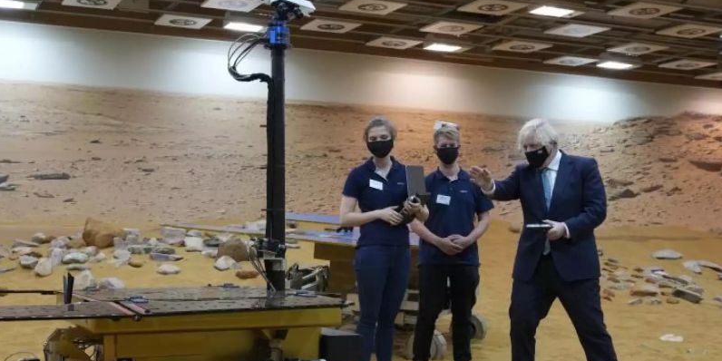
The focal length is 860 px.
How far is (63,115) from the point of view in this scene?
9863mm

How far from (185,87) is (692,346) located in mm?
6463

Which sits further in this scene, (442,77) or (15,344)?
(442,77)

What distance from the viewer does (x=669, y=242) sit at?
12.9 metres

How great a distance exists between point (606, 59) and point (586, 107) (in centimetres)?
100

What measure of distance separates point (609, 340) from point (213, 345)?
1820 millimetres

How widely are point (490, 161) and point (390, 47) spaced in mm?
2292

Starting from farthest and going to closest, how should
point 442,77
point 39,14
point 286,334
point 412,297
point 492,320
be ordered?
1. point 442,77
2. point 39,14
3. point 492,320
4. point 412,297
5. point 286,334

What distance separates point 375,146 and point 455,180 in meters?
0.76

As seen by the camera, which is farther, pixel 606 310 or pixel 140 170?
pixel 140 170

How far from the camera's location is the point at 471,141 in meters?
12.1

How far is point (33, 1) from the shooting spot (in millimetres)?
8948

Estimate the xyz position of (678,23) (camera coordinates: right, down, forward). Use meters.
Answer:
(3.69, -1.83, 10.03)

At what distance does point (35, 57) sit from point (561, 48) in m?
6.86

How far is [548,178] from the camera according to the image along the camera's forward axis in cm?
391

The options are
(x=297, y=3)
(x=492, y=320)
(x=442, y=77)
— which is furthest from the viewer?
(x=442, y=77)

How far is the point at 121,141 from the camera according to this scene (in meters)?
10.2

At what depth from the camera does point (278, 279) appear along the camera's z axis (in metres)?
3.55

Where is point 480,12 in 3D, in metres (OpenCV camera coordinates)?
(1.30, -1.83, 9.33)

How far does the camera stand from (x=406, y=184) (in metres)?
4.37

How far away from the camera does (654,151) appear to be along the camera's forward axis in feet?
43.3

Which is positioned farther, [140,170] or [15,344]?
[140,170]

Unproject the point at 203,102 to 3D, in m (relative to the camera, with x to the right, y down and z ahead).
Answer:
(-1.93, -0.96, 10.50)
